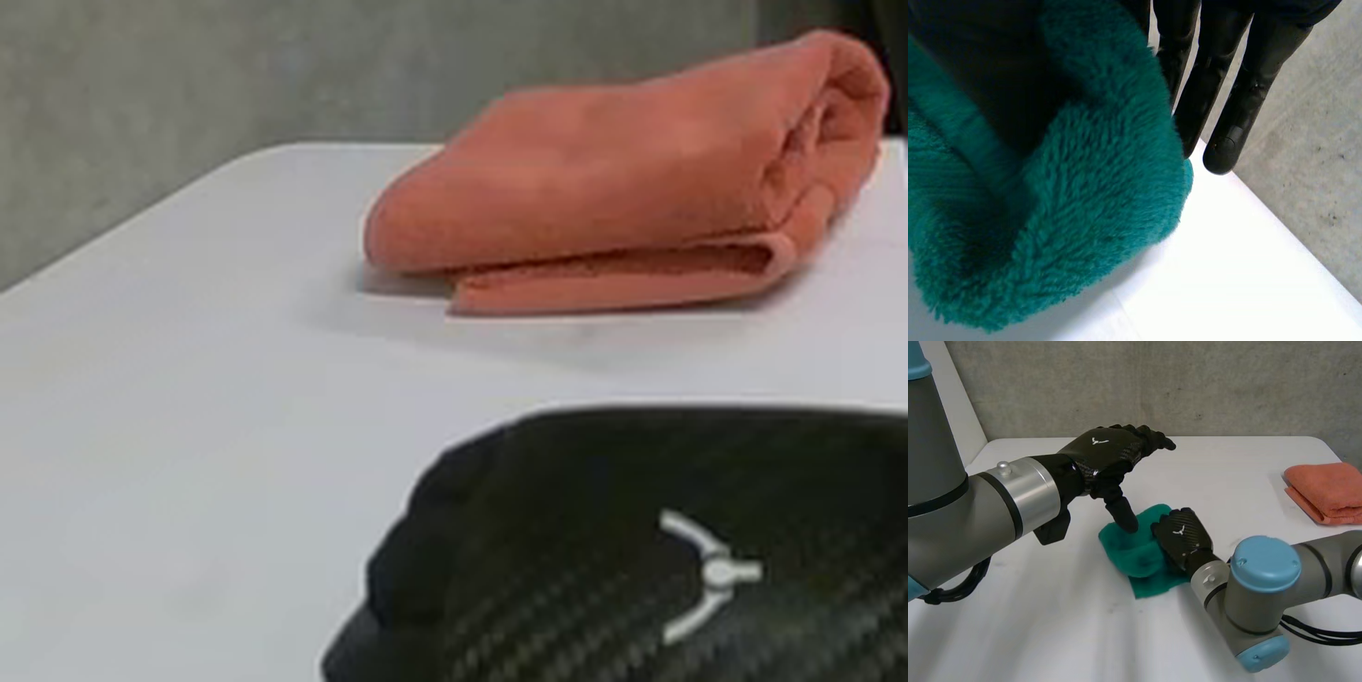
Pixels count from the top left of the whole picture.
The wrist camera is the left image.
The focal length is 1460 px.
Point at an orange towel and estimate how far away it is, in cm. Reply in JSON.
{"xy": [639, 176], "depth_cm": 61.8}
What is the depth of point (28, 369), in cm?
74.8
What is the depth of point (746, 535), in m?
0.217
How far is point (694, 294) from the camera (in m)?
0.615
